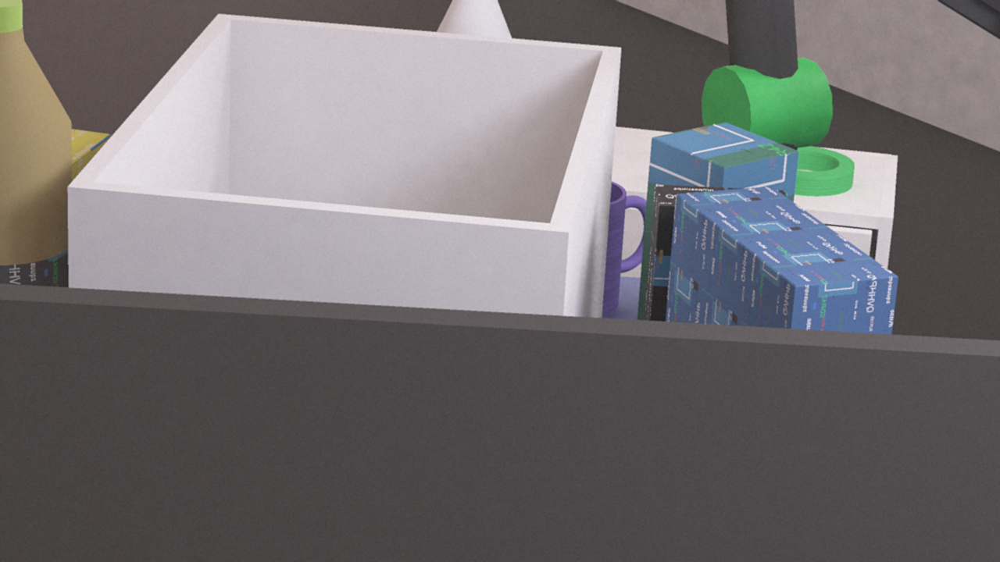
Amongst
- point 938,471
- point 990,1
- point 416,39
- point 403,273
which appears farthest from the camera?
point 416,39

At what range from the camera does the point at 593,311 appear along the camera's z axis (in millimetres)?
1800

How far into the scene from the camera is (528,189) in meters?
1.878

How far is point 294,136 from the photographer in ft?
6.187

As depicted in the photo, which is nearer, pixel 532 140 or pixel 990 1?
pixel 990 1

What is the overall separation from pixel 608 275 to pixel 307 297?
1.539 feet

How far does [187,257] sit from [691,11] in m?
4.602

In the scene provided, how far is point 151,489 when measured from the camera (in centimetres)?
123.4

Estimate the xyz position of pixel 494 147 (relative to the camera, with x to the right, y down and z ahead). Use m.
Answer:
(-0.004, -0.099, 1.870)

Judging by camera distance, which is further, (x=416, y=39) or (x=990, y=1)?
(x=416, y=39)

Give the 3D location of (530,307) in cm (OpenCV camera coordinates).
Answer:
(1.8, 1.5, 149.3)

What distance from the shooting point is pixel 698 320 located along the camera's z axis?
1571 millimetres

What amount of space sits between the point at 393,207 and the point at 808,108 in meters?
0.322

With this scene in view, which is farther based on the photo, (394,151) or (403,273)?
(394,151)

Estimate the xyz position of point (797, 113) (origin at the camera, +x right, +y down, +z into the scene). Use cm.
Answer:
(22.3, -12.6, 189.6)

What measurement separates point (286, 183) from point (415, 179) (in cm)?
9.8

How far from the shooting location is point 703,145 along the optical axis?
1716mm

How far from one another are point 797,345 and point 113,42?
462.9 centimetres

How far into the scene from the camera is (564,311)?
1.497m

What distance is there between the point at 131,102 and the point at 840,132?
149.2 centimetres

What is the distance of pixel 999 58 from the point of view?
522.8cm

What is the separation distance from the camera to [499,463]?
122.5cm

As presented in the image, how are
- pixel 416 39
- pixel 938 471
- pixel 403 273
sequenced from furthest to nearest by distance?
pixel 416 39
pixel 403 273
pixel 938 471
